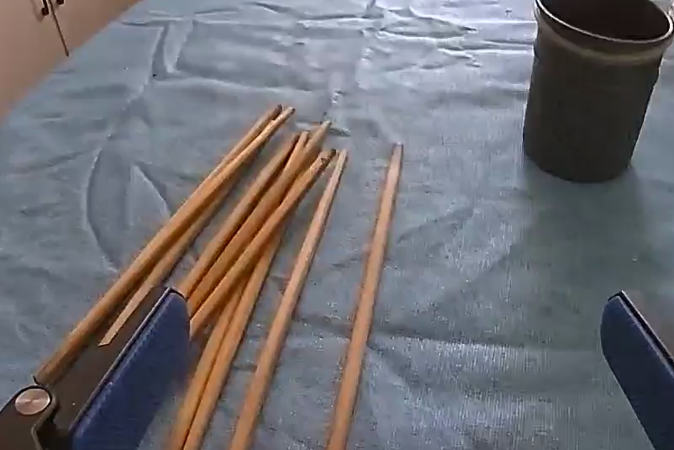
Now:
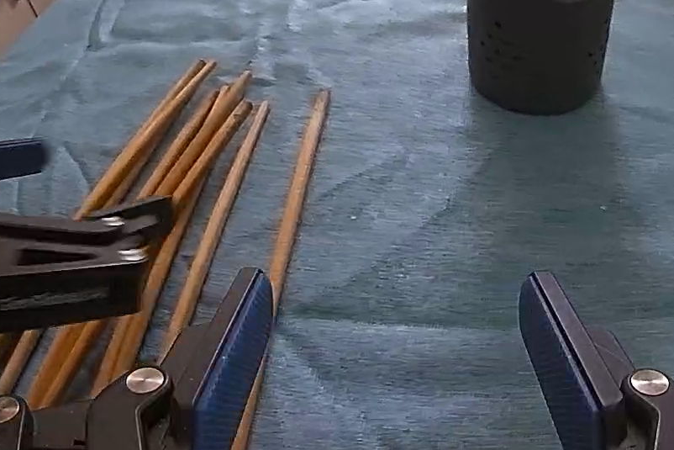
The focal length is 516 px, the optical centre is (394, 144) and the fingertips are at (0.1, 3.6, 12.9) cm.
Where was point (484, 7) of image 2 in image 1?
[546, 89]
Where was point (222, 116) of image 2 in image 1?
[306, 159]
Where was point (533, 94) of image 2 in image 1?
[576, 165]
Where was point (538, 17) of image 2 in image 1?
[590, 101]
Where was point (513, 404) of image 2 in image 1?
[572, 407]
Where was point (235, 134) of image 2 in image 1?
[320, 176]
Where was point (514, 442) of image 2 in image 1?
[575, 436]
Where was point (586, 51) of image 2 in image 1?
[626, 133]
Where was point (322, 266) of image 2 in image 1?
[406, 294]
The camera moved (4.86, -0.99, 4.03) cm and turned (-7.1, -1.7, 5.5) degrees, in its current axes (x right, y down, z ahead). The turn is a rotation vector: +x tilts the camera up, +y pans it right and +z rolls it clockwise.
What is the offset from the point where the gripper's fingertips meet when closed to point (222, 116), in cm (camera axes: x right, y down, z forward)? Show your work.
Same point in image 1: (306, 159)
Lens distortion: small
Corrected for the turn = (306, 159) rotated by (7.1, 1.7, -5.5) degrees = (320, 103)
Parallax in x = 320 - 222 = 98 px
Pixels from centre = 320 - 394 = -74 px
Depth = (focal length * move right - pixels from centre * move ahead) / parallax = (516 * 4.86 - (-74) * 4.03) / 98 = (2507.76 - (-298.22)) / 98 = 2805.98 / 98 = 28.6 cm
Right of the camera ≈ -10.0 cm
Down from the camera ≈ -1.6 cm
From the fingertips = (right, down, depth) - fingertips = (-10.0, -1.6, 28.6) - (0.1, 3.6, 12.9) = (-10.1, -5.2, 15.7) cm
Would closing now pinch that exact spot? no
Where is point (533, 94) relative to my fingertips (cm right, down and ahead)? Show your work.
Same point in image 1: (576, 165)
Lens distortion: too large to triangulate
Estimated depth ≈ 24.8 cm
Right of the camera ≈ 6.8 cm
Down from the camera ≈ -2.5 cm
From the fingertips = (right, down, depth) - fingertips = (6.8, -2.5, 24.8) - (0.1, 3.6, 12.9) = (6.7, -6.1, 11.9) cm
Would closing now pinch that exact spot? no
